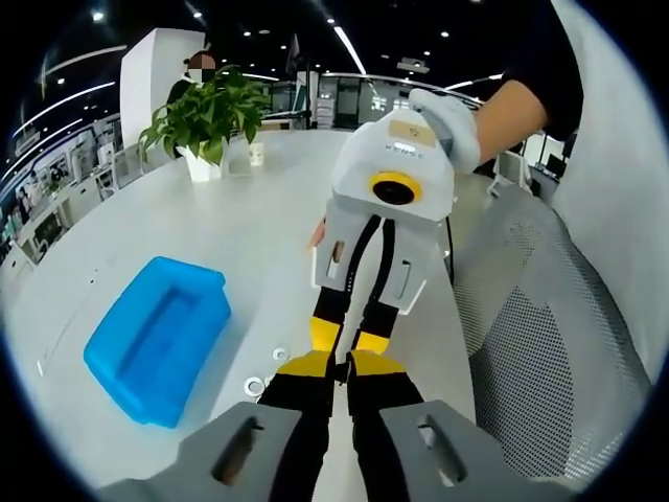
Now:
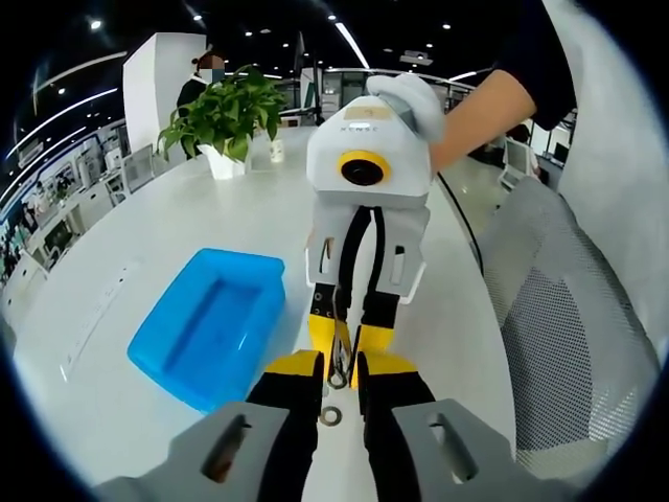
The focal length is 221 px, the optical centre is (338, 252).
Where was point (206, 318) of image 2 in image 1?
[158, 326]
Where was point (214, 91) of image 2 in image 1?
[197, 91]
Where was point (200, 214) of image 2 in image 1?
[171, 218]
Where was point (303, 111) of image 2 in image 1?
[293, 114]
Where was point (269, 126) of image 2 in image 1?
[246, 128]
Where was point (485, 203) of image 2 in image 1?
[470, 214]
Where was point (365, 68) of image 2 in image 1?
[361, 74]
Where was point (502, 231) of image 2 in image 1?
[482, 245]
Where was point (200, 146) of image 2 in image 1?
[178, 148]
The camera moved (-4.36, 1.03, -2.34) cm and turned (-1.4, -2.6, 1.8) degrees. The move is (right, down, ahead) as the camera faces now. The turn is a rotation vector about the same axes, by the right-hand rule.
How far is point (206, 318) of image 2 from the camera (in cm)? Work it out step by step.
Match in image 1: (158, 326)
Lens distortion: too large to triangulate
Depth ≈ 21.8 cm
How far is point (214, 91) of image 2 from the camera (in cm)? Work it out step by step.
Match in image 1: (197, 91)
Lens distortion: too large to triangulate
Depth ≈ 42.8 cm
